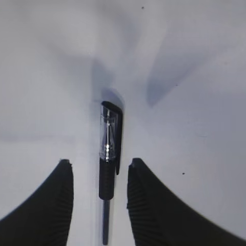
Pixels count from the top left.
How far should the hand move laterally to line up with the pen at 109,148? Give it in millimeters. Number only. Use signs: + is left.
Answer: -7
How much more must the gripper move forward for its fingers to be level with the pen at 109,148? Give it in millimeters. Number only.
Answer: 30
